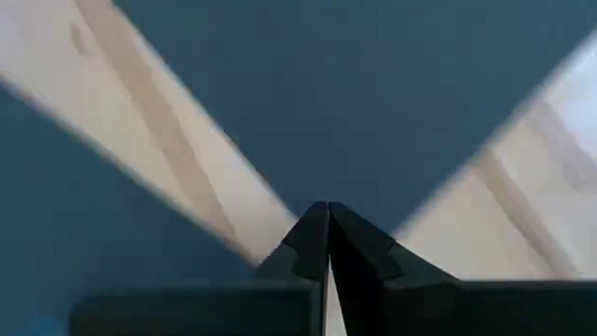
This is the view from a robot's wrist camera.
Let me check the distance from the spot at pixel <419, 112> to the spot at pixel <51, 281>. Measure in m. Answer in JSON.
Answer: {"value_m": 0.175}
Tell me the distance from the camera to the sheet at pixel <359, 90>. Measure in m. Answer in JSON.
Answer: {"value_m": 0.152}
Who is nearer to the camera, the spot at pixel <51, 281> or the spot at pixel <484, 97>? Answer in JSON.
Answer: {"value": "spot at pixel <51, 281>"}
depth of the spot at pixel <388, 215>
Measure in m. Answer in JSON.
Answer: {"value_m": 0.140}
Estimate the distance between the camera and the spot at pixel <393, 172>. Measure in m. Answer in JSON.
Answer: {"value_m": 0.145}
what is distance of the spot at pixel <303, 24> to the camera
Measure in m. Answer in JSON.
Answer: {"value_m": 0.158}
